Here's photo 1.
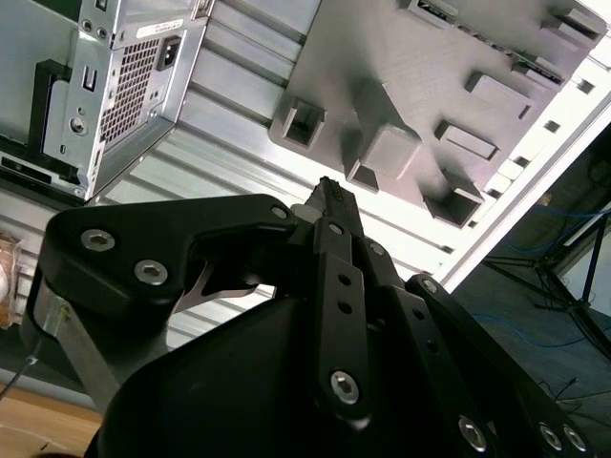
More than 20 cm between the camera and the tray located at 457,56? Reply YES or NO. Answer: YES.
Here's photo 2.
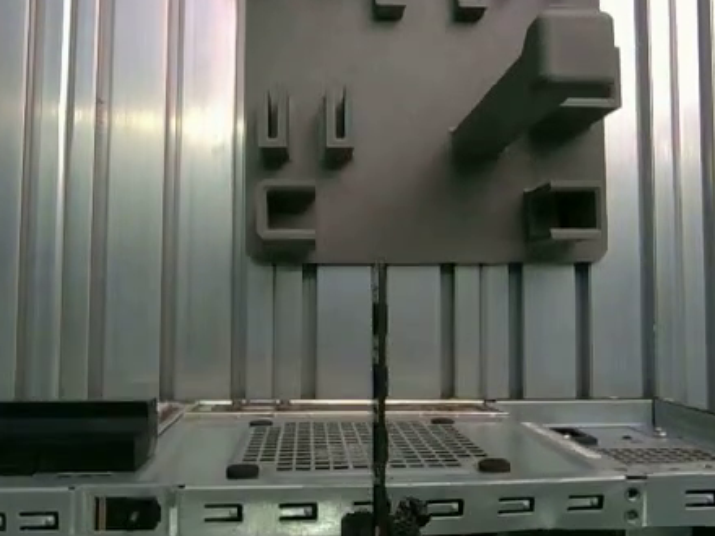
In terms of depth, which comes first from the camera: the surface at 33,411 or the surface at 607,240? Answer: The surface at 33,411.
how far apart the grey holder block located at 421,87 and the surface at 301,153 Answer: 7.9 cm.
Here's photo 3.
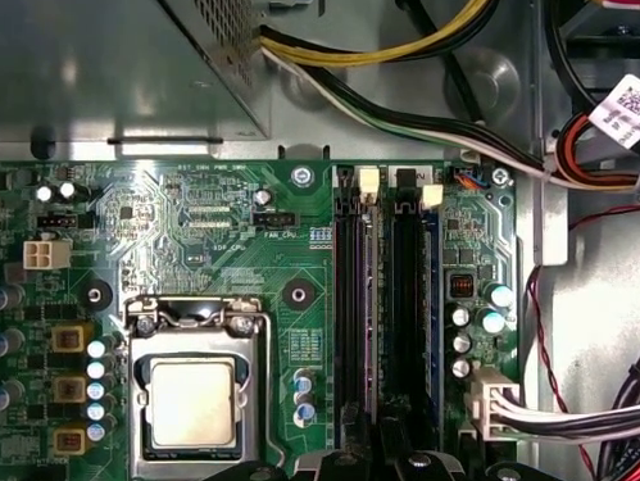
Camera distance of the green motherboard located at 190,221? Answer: 18.9 cm.
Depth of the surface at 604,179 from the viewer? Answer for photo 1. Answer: 126.7 cm.
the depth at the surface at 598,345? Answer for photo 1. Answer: 103.8 cm.
